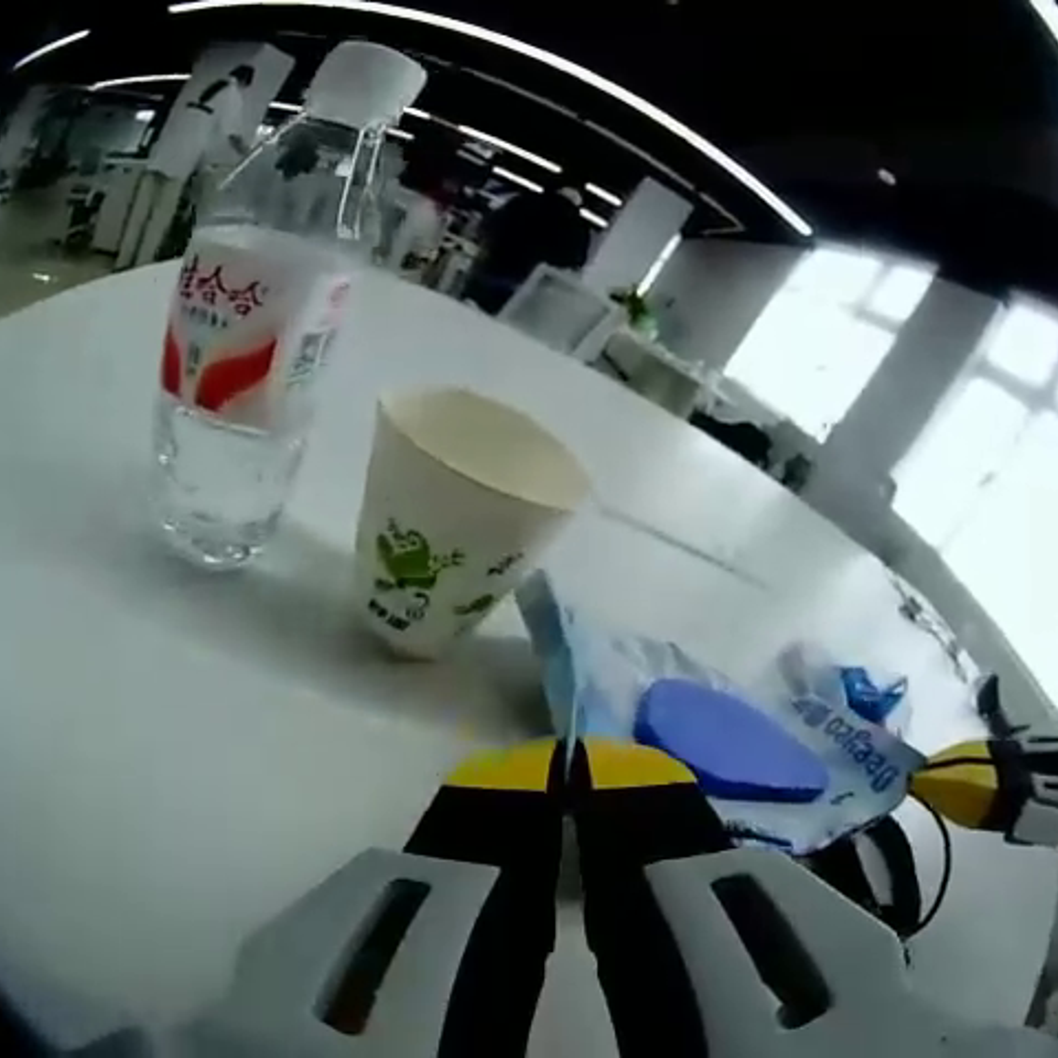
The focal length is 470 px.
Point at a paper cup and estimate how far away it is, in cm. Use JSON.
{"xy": [444, 519], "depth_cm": 12.4}
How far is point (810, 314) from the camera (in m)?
3.191
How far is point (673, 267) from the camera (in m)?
5.546
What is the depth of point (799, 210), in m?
3.062
